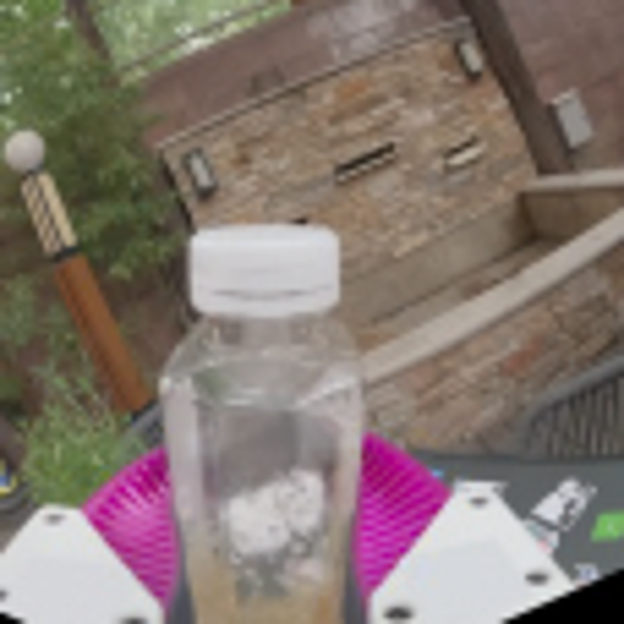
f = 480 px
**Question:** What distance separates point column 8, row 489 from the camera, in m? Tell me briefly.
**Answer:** That's 2.39 m.

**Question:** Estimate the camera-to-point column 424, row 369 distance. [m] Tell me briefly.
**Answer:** 1.62 m from the camera.

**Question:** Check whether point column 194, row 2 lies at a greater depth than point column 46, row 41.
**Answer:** Yes.

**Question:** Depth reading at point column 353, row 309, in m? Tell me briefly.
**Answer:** Around 3.36 m.

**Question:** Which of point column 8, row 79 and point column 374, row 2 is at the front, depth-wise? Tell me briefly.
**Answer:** Point column 8, row 79 is nearer.

